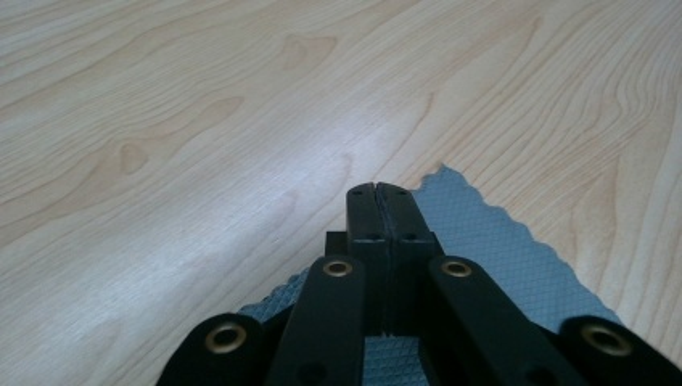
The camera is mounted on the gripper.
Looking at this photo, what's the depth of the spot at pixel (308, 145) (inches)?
6.8 in
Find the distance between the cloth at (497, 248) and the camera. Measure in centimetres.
16.2 cm
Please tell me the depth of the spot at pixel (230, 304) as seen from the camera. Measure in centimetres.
13.8 cm
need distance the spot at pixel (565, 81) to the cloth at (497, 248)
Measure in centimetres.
12.9 cm
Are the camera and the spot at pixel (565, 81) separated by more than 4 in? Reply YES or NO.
YES
